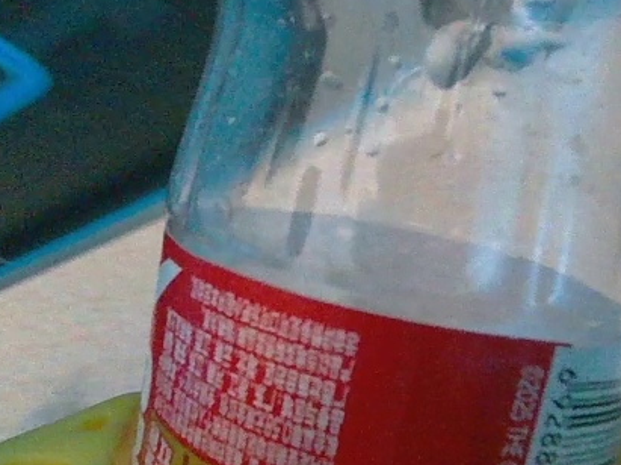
What is the distance between the camera and the spot at pixel x=236, y=287? Answer: Approximately 0.056 metres
Say which is nearer to the lens: the spot at pixel x=59, y=326 or the spot at pixel x=253, y=168. Answer: The spot at pixel x=253, y=168
Depth to the red label at x=435, y=411, please. Answer: Approximately 0.053 metres
Find the depth of the spot at pixel x=162, y=169. Answer: Approximately 0.517 metres
